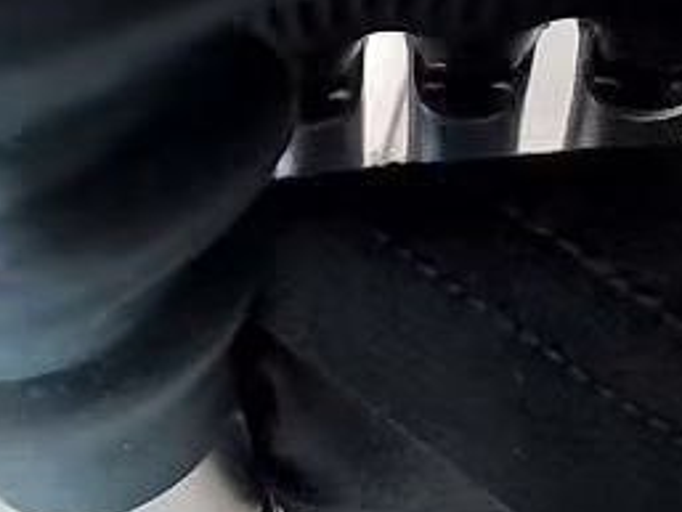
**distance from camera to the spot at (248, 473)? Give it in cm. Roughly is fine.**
Estimated at 10 cm.

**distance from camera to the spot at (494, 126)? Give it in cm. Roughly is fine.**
Estimated at 11 cm.

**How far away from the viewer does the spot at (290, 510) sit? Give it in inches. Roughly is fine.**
I'd say 4 in.

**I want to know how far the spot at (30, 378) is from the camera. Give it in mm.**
Estimated at 68 mm.

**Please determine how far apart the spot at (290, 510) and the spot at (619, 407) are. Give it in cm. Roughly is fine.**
Estimated: 5 cm.

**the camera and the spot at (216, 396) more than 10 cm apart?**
no

